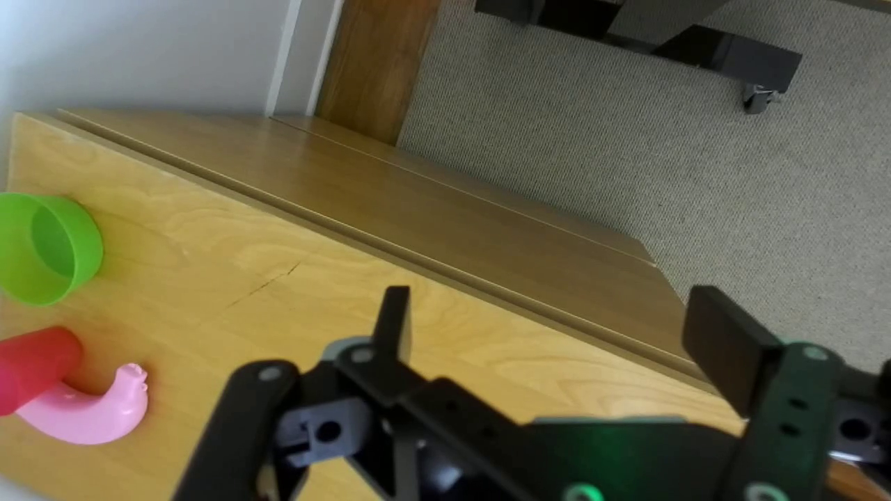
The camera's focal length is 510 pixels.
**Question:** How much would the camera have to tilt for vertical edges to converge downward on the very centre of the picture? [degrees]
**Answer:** 19°

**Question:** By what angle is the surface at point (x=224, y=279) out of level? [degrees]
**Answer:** 0°

